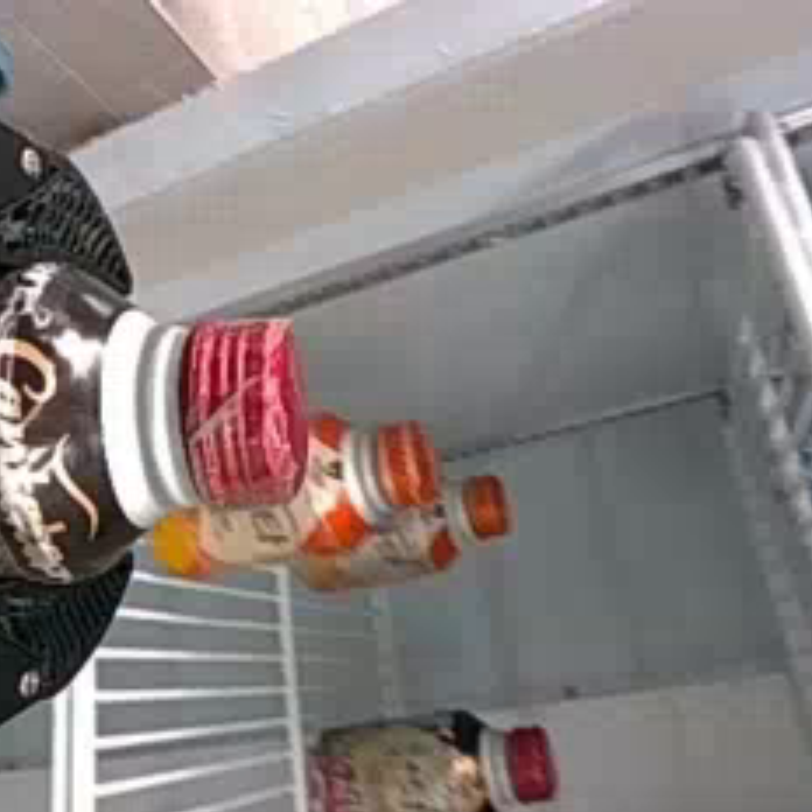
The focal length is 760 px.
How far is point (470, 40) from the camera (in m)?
0.241
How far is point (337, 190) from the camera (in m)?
0.289
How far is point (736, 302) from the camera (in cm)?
40.7
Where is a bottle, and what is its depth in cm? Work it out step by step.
Position in the image: (411, 778)
Endpoints: (309, 775), (554, 775)
Apparent span = 554 − 309 = 245 px
True span ≈ 13.0 cm
Distance = focal length × true span ÷ apparent span = 760 × 13.0 ÷ 245 = 40.3 cm
